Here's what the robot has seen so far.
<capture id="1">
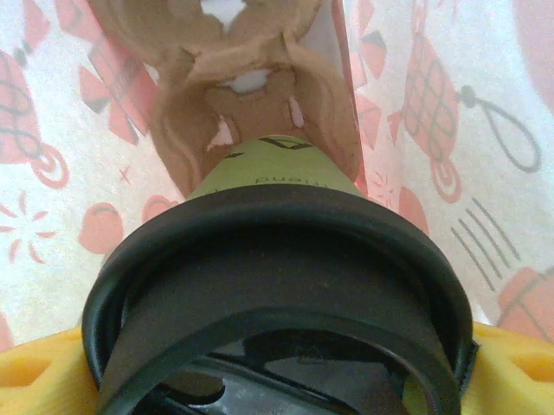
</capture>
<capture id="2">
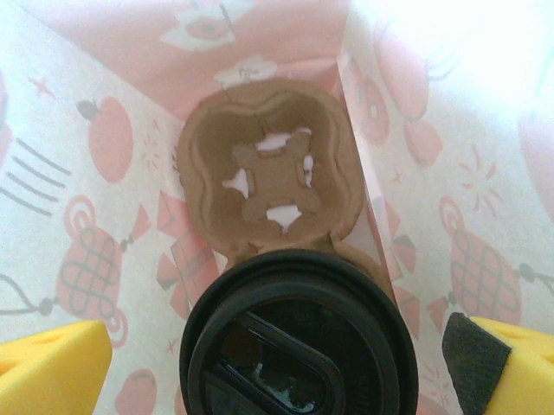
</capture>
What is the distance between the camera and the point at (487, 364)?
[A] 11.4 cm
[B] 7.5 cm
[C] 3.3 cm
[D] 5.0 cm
[B]
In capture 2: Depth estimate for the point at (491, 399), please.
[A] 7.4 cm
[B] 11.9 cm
[A]
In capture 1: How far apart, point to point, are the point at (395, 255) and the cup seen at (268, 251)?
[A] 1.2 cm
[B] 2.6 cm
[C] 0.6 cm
[B]
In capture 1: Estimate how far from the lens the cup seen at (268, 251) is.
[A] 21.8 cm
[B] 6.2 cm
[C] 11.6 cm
[B]
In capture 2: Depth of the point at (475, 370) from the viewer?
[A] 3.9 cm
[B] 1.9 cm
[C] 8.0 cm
[C]
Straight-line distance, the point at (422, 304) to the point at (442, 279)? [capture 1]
0.7 cm
